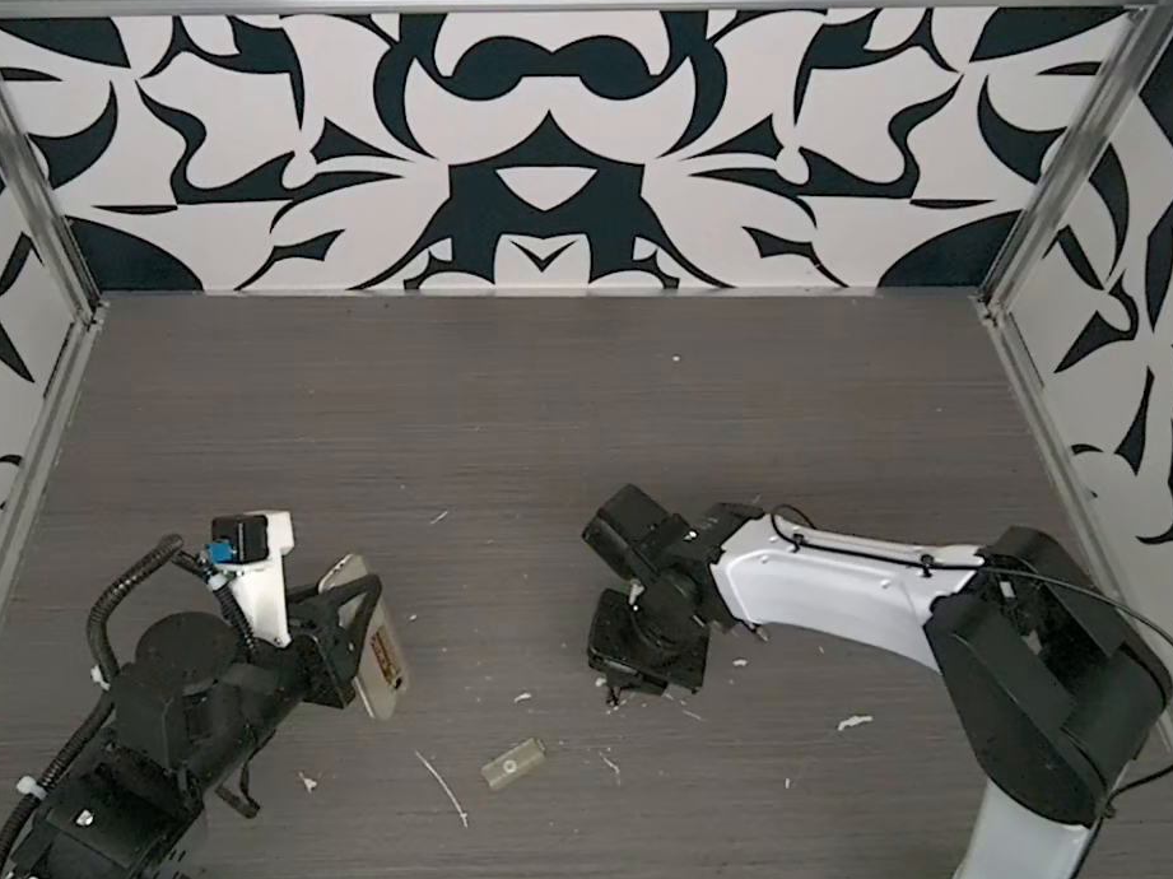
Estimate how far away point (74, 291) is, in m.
1.23
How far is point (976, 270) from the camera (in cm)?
126.1
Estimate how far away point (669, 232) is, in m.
1.21
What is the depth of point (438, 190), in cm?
114.9
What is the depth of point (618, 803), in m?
0.85
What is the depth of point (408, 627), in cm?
95.1
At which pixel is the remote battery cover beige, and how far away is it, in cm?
(529, 754), 86.6 cm
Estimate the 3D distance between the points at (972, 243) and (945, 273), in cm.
6.1
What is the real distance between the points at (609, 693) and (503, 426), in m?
0.33
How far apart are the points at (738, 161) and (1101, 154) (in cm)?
39.8
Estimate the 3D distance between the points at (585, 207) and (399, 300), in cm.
26.5
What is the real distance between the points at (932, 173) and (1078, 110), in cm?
15.8
